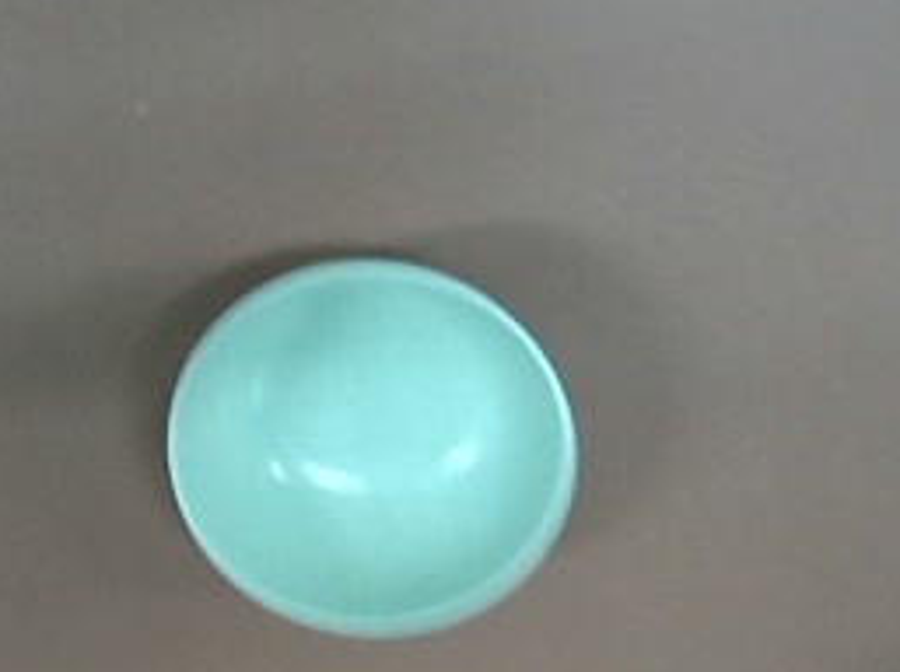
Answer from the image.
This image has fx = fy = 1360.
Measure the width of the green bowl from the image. The green bowl measures 141 mm across.
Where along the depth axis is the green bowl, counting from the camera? As far as I can tell, the green bowl is 500 mm from the camera.
